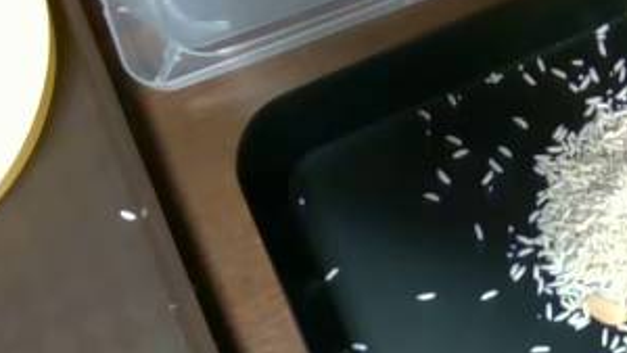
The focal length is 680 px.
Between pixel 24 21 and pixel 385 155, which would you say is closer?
pixel 385 155

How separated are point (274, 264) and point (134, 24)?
4.86 inches

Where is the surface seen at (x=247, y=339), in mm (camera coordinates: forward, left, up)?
(268, 25, -64)

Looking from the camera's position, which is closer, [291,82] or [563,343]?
[563,343]

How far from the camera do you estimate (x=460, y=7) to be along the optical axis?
0.282m

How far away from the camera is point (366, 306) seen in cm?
25.9

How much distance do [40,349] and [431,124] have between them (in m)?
0.180

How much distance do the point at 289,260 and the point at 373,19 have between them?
107 mm

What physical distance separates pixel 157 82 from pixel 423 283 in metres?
0.138

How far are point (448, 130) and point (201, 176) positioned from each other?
102 mm

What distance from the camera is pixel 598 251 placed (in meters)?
0.244

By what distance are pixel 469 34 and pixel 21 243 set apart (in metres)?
0.199

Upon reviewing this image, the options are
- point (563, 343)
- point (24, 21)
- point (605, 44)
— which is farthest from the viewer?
point (24, 21)

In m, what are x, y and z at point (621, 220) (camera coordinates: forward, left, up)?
(0.245, -0.118, -0.016)

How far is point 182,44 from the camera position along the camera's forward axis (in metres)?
0.295

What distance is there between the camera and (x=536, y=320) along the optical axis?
24.4cm

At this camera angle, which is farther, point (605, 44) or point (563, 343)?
point (605, 44)

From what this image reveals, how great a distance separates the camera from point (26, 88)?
30.3cm

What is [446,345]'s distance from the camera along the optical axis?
0.816ft

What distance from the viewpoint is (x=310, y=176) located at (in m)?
0.277

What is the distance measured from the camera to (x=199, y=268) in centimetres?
27.9

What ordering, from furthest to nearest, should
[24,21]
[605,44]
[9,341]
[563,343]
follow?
[24,21], [9,341], [605,44], [563,343]

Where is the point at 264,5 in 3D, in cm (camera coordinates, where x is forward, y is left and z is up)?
(28.1, 1.8, 6.8)
